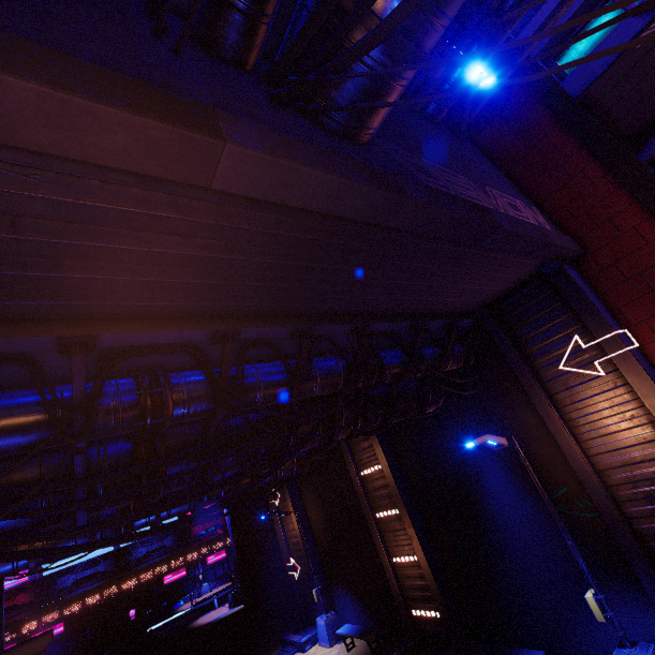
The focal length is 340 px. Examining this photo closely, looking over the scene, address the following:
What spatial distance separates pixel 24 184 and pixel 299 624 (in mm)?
23249

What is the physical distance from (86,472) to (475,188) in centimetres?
874

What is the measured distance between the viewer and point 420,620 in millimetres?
12730

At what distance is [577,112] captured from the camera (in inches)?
348

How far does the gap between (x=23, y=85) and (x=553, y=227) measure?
34.5 ft

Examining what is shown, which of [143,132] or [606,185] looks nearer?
[143,132]

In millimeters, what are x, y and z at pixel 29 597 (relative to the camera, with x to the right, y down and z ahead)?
(-21921, 19841, 25282)

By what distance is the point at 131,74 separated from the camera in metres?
2.94

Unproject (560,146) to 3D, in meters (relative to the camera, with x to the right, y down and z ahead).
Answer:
(6.34, -4.95, 9.35)

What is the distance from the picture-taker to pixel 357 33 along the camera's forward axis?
3871 mm

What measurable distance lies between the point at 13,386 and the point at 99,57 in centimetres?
453

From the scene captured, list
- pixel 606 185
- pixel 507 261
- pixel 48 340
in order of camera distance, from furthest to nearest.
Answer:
pixel 606 185, pixel 507 261, pixel 48 340

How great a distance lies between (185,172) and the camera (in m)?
3.04

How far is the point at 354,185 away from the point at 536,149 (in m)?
8.90

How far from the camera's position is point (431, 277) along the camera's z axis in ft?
22.8

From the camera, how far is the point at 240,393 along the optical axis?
625 centimetres

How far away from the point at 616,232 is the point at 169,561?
51151 millimetres

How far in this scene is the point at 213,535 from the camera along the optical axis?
33243mm

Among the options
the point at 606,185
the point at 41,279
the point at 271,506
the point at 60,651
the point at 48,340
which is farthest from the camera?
the point at 60,651

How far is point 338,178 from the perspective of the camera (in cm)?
372

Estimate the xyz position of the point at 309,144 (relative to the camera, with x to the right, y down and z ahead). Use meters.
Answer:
(-0.20, -2.01, 3.75)

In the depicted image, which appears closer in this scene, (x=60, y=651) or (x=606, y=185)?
(x=606, y=185)

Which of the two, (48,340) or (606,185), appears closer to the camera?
(48,340)
